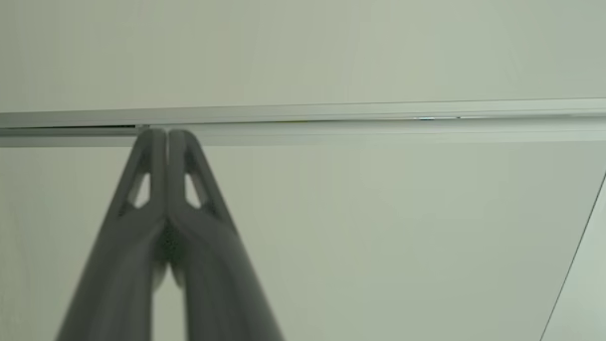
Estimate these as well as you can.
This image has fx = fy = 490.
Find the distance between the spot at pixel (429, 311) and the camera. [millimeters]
1047 millimetres

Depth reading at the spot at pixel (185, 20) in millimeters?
639 millimetres

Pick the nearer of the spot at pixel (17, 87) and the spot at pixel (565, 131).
The spot at pixel (17, 87)

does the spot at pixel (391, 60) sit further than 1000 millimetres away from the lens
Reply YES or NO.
NO

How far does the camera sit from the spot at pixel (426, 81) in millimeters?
770 millimetres

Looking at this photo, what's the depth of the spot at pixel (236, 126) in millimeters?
742 millimetres

